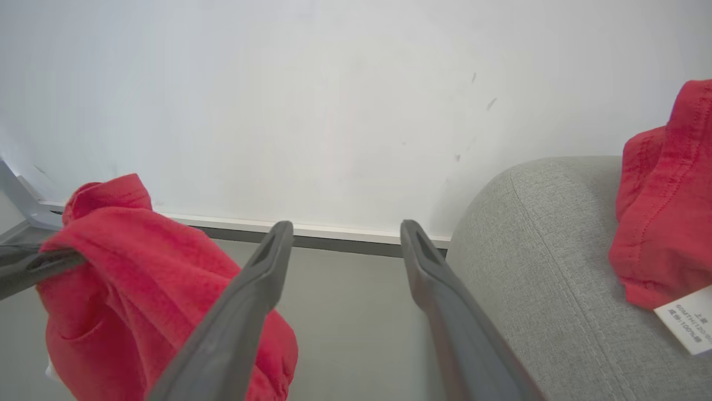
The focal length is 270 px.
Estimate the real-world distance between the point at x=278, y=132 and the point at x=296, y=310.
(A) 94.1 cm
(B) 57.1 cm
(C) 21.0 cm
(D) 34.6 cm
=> D
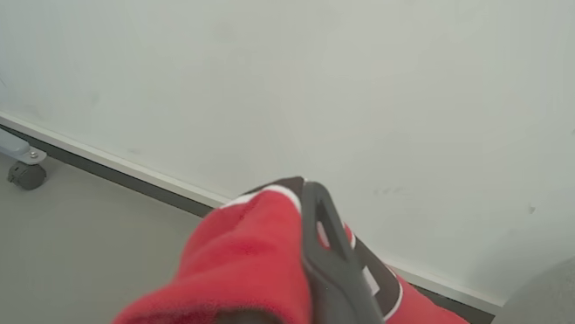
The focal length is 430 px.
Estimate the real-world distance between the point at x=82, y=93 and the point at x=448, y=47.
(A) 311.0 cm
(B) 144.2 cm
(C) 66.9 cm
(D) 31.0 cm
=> C
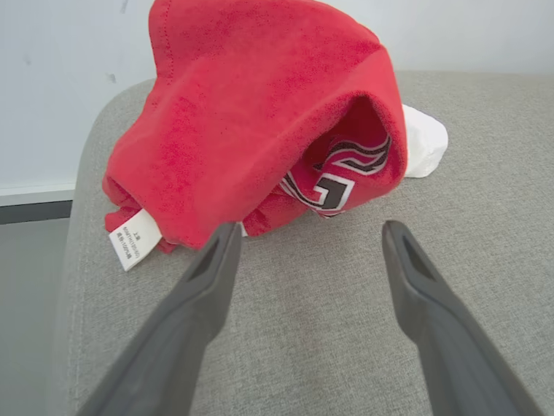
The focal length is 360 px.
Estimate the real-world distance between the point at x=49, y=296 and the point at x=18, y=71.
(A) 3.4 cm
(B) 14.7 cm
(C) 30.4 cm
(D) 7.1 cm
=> C
